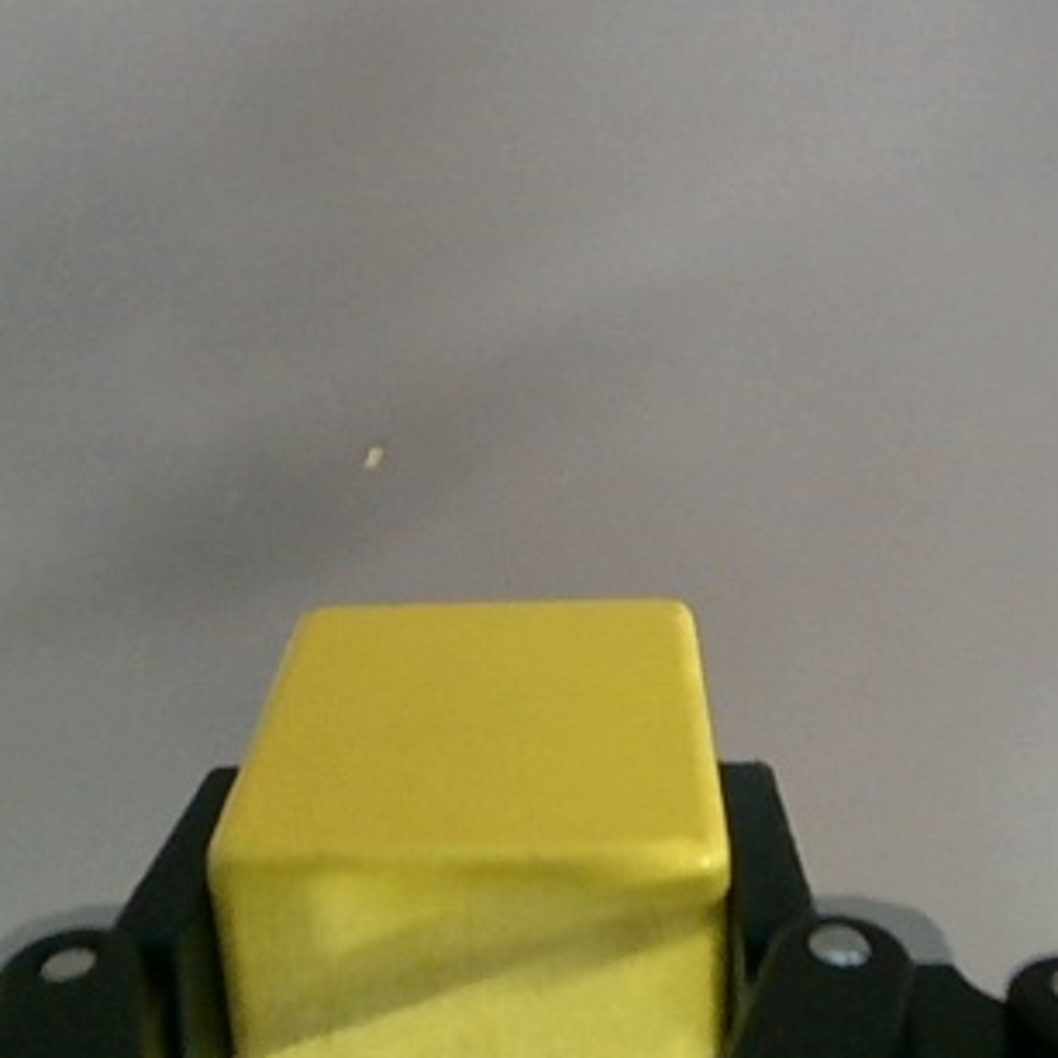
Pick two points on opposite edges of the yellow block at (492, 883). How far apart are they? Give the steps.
Physical span ≈ 4.8 cm
Edges: (211, 883), (725, 883)
Apparent span = 725 - 211 = 514 px
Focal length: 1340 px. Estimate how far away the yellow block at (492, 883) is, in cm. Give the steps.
Distance = focal length * physical span / apparent span = 1340 * 4.8 / 514 = 12.5 cm
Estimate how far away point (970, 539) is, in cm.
40.6
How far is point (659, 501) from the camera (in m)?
0.396
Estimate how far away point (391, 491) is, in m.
0.391
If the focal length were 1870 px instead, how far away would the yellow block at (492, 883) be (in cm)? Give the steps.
Distance = focal length * physical span / apparent span = 1870 * 4.8 / 514 = 17.5 cm
